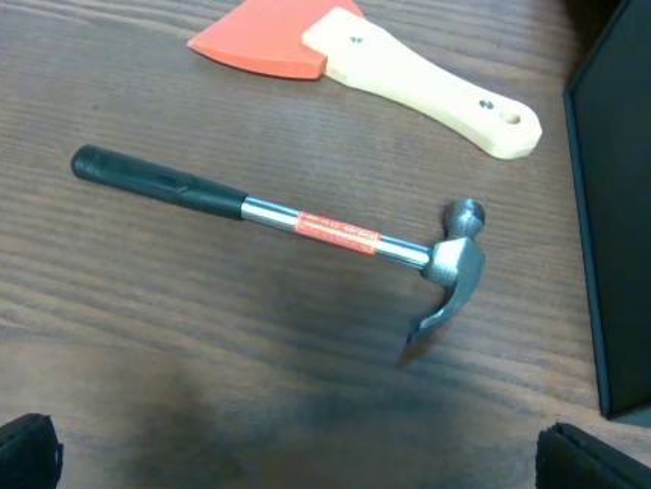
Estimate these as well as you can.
To line up with the hammer near [446, 263], the gripper must shift right.
The fingertips would come level with the hammer near [446, 263] after a forward move of eleven centimetres.
